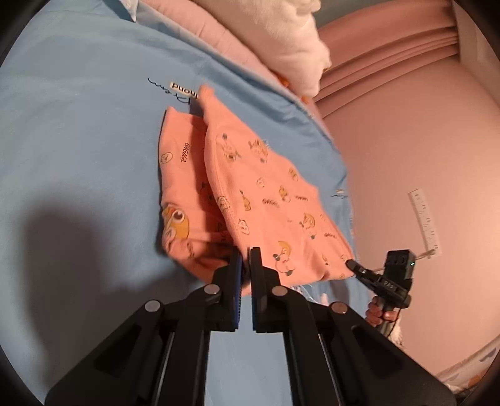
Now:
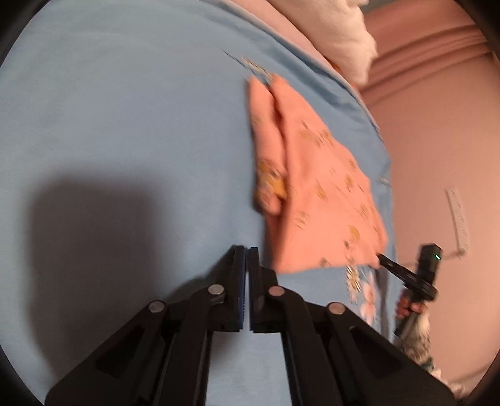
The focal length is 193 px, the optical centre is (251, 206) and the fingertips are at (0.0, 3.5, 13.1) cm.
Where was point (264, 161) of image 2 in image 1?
[169, 206]
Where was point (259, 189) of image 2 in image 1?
[164, 235]
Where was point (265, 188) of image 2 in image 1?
[169, 236]
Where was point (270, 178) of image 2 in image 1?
[174, 222]
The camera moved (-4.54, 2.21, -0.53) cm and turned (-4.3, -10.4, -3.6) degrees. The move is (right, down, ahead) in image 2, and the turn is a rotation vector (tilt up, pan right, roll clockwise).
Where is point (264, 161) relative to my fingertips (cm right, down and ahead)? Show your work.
Same point in image 1: (169, 206)
Lens distortion: too large to triangulate
Depth by eye ≈ 15.6 cm
Right of the camera = (x − centre x) × depth / focal length = (264 − 251) × 15.6 / 193 = 1.1 cm
Down from the camera = (y − centre y) × depth / focal length = (161 − 206) × 15.6 / 193 = -3.6 cm
From the fingertips = (right, down, depth) − fingertips = (1.1, -3.6, 15.6) − (0.0, 3.5, 13.1) = (1.1, -7.1, 2.5) cm
Is that point where the fingertips would close? no
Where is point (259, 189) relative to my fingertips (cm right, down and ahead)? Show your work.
Same point in image 1: (164, 235)
Lens distortion: too large to triangulate
Depth by eye ≈ 14.8 cm
Right of the camera = (x − centre x) × depth / focal length = (259 − 251) × 14.8 / 193 = 0.6 cm
Down from the camera = (y − centre y) × depth / focal length = (189 − 206) × 14.8 / 193 = -1.3 cm
From the fingertips = (right, down, depth) − fingertips = (0.6, -1.3, 14.8) − (0.0, 3.5, 13.1) = (0.6, -4.8, 1.7) cm
Is that point where the fingertips would close? no
